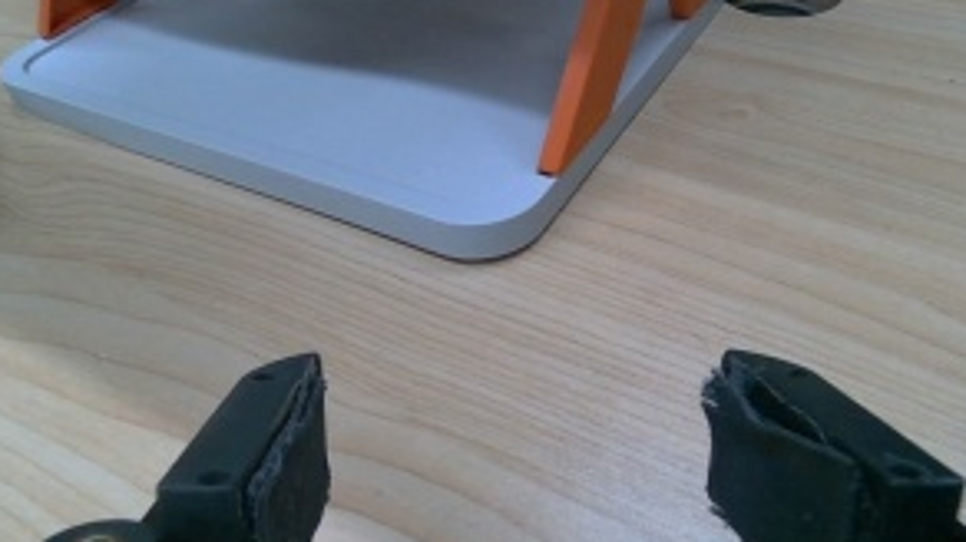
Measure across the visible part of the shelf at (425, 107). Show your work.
Actual size ≈ 23.1 cm
Edge pixels: (28, 107), (640, 107)
Size in the image = 640 - 28 = 612 px
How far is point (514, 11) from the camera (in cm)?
28.2
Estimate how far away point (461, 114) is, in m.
0.234
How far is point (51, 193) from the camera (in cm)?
24.7
